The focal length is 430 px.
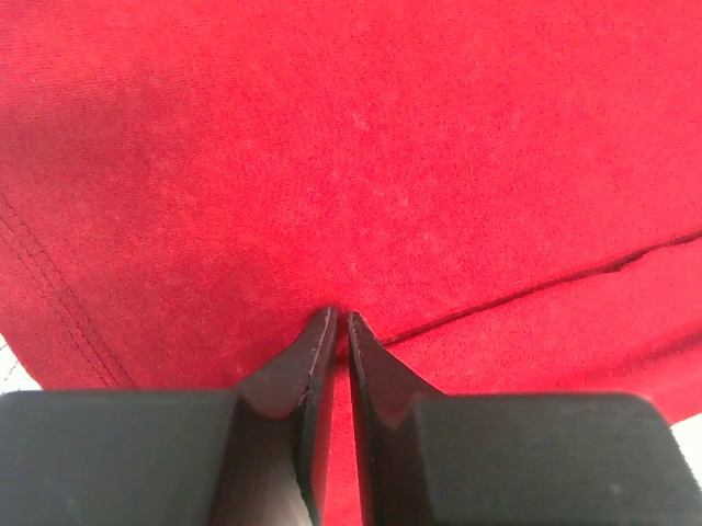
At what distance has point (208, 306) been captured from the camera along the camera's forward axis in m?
0.137

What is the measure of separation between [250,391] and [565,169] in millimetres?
127

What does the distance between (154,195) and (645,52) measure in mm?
159

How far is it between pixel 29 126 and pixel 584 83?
16.1 centimetres

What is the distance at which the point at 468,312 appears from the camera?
0.518 ft

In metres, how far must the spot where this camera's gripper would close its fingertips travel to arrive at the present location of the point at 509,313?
0.064

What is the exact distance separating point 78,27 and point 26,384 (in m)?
0.109

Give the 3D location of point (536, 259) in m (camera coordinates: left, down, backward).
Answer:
(-0.070, -0.003, -0.154)

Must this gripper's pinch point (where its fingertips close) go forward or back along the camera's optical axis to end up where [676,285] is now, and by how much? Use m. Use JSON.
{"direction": "forward", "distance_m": 0.021}

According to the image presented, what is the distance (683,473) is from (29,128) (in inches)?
5.49

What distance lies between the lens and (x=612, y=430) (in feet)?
0.103

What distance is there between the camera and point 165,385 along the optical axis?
0.476 ft

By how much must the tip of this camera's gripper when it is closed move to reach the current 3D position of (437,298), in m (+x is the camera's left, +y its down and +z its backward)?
(-0.034, -0.007, -0.001)

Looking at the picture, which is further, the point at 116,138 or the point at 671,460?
the point at 116,138

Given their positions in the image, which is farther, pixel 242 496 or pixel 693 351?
pixel 693 351

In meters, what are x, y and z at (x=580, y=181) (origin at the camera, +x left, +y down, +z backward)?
(-0.083, -0.030, -0.148)

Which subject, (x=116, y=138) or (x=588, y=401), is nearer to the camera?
(x=588, y=401)

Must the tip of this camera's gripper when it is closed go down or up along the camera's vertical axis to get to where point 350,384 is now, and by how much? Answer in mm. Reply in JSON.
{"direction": "down", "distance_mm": 23}

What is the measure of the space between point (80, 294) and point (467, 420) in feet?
0.423

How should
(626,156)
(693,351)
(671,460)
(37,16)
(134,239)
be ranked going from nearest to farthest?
1. (671,460)
2. (37,16)
3. (134,239)
4. (626,156)
5. (693,351)

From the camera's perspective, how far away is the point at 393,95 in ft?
0.412

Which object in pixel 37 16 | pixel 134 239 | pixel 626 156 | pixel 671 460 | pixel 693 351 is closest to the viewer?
pixel 671 460

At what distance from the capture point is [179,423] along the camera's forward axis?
3.2 cm

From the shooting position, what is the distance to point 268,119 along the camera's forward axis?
0.395 ft

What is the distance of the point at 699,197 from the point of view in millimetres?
159

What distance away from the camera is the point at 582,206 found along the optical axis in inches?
5.94

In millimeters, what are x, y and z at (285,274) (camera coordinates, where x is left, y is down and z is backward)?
(18, 2, -138)
